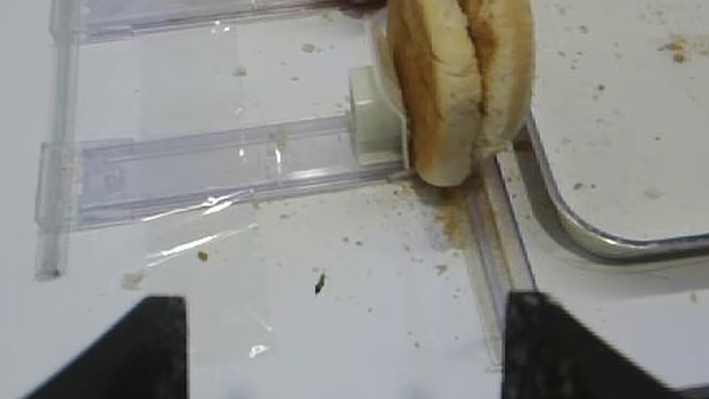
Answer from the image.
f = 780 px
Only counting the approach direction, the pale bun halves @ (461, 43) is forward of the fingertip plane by 15 centimeters.
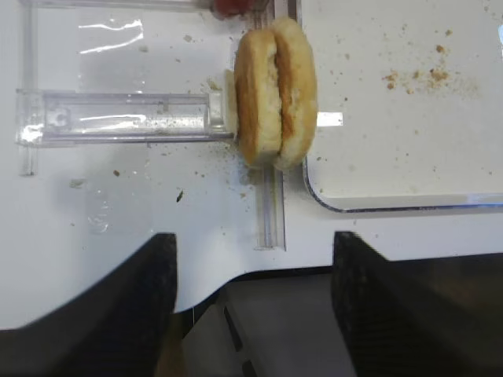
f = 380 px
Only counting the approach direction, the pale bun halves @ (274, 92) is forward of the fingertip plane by 12 centimeters.
